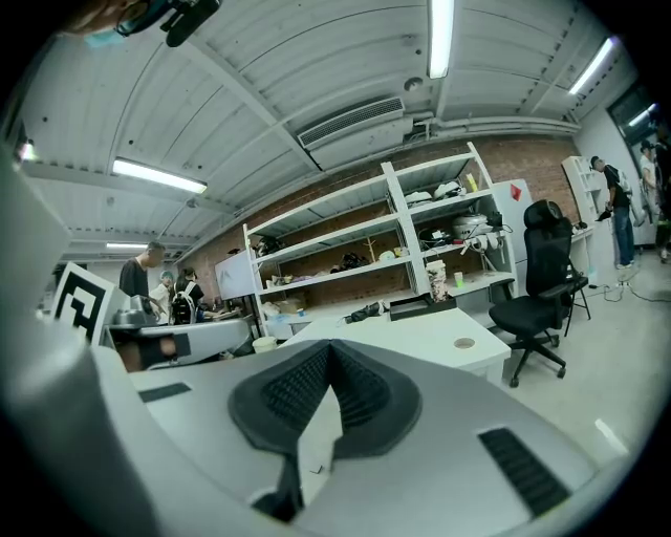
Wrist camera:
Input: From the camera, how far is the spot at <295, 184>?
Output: ~229.6 cm
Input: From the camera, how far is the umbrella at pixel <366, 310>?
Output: ~80.0 cm
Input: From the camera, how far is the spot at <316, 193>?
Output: ~237.3 cm
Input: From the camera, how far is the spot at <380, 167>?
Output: ~204.3 cm
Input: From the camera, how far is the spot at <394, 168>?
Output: ~197.7 cm
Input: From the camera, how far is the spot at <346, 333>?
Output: ~68.4 cm
